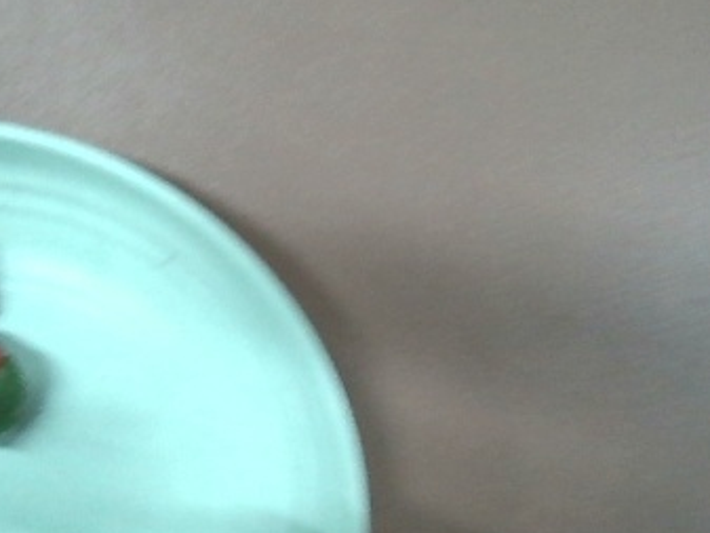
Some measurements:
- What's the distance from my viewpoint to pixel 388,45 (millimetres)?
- Approximately 212 mm.
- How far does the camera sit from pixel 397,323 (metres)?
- Depth: 0.219 m.
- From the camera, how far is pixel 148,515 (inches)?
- 8.3 in or so.
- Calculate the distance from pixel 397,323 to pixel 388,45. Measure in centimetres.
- About 7.0 cm apart.
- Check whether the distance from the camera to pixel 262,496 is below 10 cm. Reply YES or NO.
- NO
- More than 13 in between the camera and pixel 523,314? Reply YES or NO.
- NO
